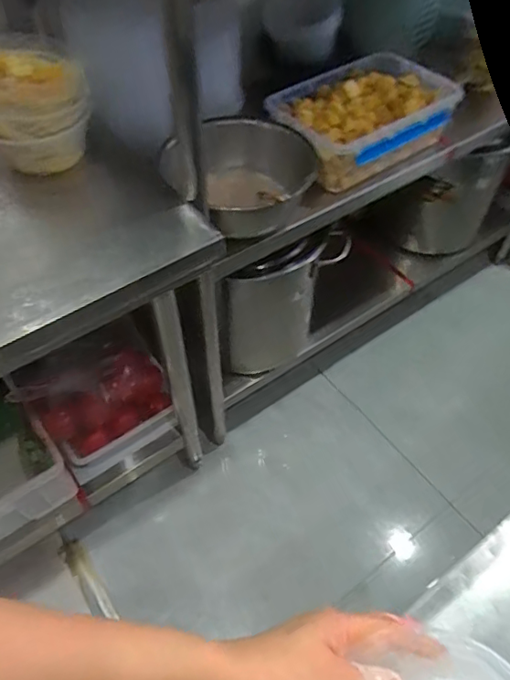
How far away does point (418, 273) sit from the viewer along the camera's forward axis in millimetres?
1752

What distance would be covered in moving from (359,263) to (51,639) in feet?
5.140

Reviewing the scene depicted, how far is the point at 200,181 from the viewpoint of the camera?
79.0 cm

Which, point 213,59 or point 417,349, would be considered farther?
point 417,349

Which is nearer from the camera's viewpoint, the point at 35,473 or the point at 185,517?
the point at 35,473

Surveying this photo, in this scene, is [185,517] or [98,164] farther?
[185,517]

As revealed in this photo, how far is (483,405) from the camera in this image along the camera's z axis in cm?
160.0

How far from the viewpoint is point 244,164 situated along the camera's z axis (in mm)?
1049

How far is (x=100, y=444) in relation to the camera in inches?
45.41

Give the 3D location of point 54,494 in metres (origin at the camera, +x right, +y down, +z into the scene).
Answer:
(-0.413, 0.319, 1.110)

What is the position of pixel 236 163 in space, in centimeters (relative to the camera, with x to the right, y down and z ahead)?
(-3.6, -34.1, 103.8)

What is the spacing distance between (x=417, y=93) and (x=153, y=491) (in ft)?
3.663

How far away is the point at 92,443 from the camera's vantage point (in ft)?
3.752

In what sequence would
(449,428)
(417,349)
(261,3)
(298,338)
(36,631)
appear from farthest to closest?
(417,349) > (449,428) > (298,338) > (261,3) > (36,631)

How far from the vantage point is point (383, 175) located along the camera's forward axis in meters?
1.112

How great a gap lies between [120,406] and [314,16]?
955 millimetres

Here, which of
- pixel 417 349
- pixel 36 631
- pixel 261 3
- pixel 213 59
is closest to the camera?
pixel 36 631

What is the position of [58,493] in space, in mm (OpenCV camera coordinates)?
(-408, 317, 1116)

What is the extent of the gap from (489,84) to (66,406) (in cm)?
128.9

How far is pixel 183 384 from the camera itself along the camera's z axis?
1196 mm

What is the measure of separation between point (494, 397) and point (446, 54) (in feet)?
3.228

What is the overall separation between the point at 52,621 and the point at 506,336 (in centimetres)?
208.3

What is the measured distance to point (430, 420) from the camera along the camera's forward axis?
1.481 m
